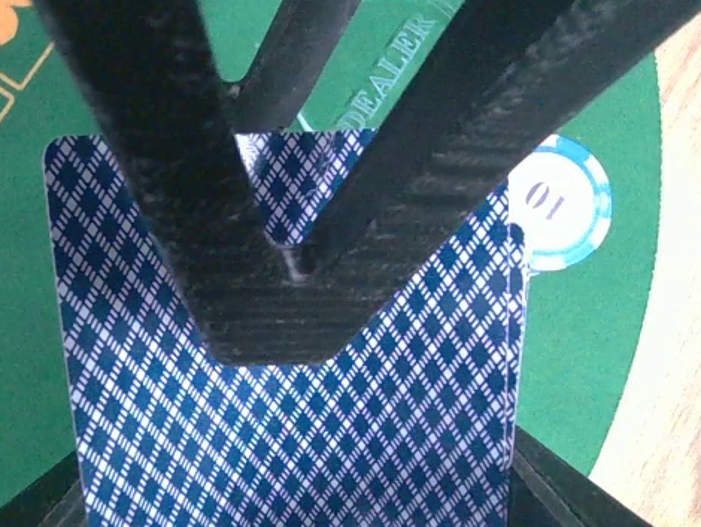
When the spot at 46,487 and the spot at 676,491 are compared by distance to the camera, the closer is the spot at 46,487.
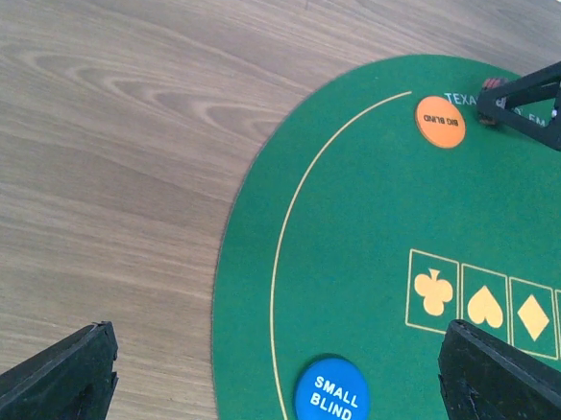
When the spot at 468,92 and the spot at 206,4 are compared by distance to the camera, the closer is the spot at 206,4.
